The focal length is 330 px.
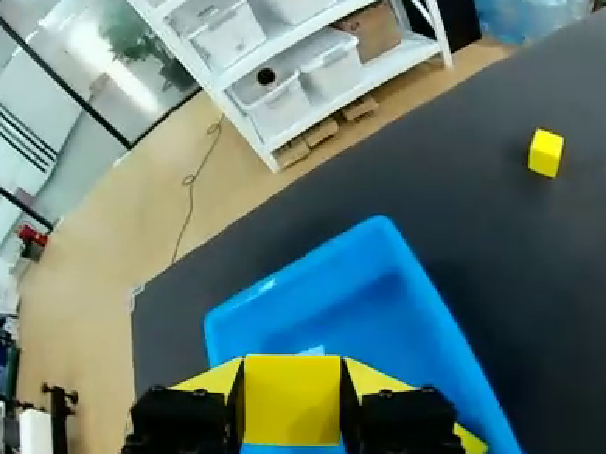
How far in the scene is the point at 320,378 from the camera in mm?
108

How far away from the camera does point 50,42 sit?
6.464ft

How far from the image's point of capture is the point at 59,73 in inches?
87.16

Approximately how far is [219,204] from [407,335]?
5.127ft

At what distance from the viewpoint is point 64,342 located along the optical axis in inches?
69.98

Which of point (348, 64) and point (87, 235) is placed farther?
point (87, 235)

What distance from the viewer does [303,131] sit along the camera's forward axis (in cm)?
162.1

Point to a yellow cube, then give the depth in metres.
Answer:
(292, 412), 0.103 metres

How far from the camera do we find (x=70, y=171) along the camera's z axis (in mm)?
2896

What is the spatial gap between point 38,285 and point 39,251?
0.622 meters

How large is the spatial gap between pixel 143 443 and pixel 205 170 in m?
2.001

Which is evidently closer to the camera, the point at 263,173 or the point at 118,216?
the point at 263,173

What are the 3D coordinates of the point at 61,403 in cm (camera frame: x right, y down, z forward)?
(-143.5, 104.2, 133.7)

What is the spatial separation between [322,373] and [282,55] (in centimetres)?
165.4

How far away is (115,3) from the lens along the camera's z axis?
6.650 ft

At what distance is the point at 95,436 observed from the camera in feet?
4.088

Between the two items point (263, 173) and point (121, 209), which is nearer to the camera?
point (263, 173)

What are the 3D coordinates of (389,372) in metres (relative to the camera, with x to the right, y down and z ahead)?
(0.069, 0.114, 0.234)
